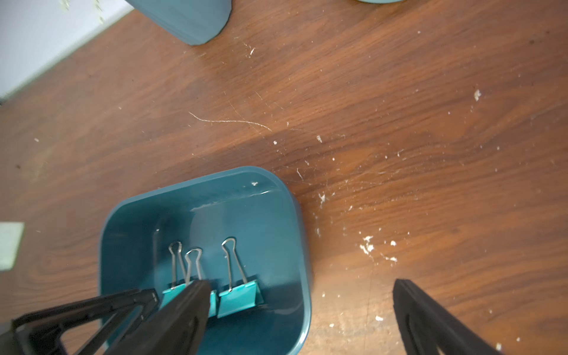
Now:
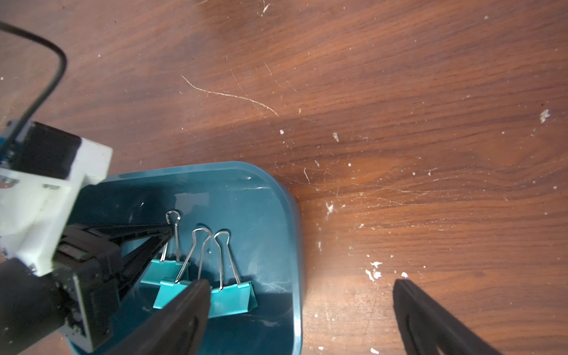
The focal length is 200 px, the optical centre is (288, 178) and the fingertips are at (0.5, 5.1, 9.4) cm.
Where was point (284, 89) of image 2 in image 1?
[273, 109]
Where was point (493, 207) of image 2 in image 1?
[454, 172]
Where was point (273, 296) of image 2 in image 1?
[283, 287]
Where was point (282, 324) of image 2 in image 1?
[295, 310]
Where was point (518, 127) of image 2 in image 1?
[459, 107]
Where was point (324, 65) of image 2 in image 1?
[302, 85]
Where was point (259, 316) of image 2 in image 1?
[271, 306]
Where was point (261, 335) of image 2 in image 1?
[275, 323]
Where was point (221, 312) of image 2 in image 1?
[229, 311]
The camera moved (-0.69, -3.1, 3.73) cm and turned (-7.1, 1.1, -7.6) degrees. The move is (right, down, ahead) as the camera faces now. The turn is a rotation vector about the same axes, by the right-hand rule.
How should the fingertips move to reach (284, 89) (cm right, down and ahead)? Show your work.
Match in image 1: (273, 109)
Lens distortion: small
Corrected for the turn = (273, 109) rotated by (7.1, -1.1, 7.6) degrees = (280, 78)
Shift in y = 78 − 89 = -11 px
Pixels from centre = 78 − 178 = -100 px
Depth = (focal length × move down − pixels from centre × move ahead) ÷ shift = (200 × (-3.1) − (-100) × 3.73) ÷ (-11) = (-620 − (-373)) ÷ (-11) = -247 ÷ (-11) = 22.5 cm
Right of the camera ≈ -0.4 cm
Down from the camera ≈ -9.3 cm
From the fingertips = (right, down, depth) − fingertips = (-0.4, -9.3, 22.5) − (0.5, 5.1, 9.4) = (-0.9, -14.4, 13.1) cm
Between the fingers? no
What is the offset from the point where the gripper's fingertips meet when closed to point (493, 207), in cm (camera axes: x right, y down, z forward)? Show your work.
Match in image 1: (454, 172)
Lens distortion: small
Corrected for the turn = (454, 172) rotated by (7.1, -1.1, 7.6) degrees = (449, 169)
Shift in x = 449 − 493 = -44 px
Pixels from centre = 449 − 288 = 161 px
Depth = (focal length × move right − pixels from centre × move ahead) ÷ shift = (200 × (-0.69) − 161 × 3.73) ÷ (-44) = (-138 − 600.53) ÷ (-44) = -738.53 ÷ (-44) = 16.8 cm
Right of the camera ≈ 17.4 cm
Down from the camera ≈ 2.3 cm
From the fingertips = (right, down, depth) − fingertips = (17.4, 2.3, 16.8) − (0.5, 5.1, 9.4) = (16.9, -2.8, 7.4) cm
Between the fingers? no
